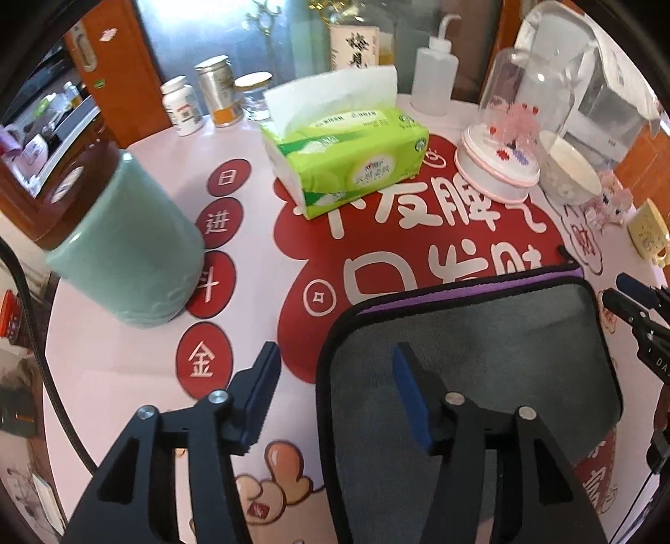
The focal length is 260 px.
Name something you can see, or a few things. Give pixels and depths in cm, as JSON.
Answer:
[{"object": "teal cup", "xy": [125, 247], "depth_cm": 12.2}, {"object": "green tissue pack", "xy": [347, 154], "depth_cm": 18.1}, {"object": "grey towel", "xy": [494, 347], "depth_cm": 16.6}]

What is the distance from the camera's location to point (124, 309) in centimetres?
14.7

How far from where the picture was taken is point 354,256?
0.213m

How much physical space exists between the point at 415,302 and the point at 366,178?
11.5 cm

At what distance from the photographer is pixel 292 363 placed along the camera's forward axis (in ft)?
0.587

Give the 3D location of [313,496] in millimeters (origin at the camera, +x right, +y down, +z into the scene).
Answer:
(-15, 151, 137)

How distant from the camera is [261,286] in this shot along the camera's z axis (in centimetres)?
20.5

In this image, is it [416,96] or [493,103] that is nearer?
[493,103]

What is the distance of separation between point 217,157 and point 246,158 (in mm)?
46

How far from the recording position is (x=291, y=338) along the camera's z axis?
0.187 meters

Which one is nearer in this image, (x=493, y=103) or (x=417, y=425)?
(x=417, y=425)

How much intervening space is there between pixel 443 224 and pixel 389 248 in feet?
0.210

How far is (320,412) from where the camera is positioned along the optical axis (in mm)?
153

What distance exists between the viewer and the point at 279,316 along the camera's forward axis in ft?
0.637

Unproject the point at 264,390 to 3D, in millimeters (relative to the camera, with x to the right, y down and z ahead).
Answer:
(-26, 40, 89)

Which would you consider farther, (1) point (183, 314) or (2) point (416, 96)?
(2) point (416, 96)

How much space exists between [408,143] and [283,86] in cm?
11.7

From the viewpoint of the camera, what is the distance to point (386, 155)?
0.652 ft
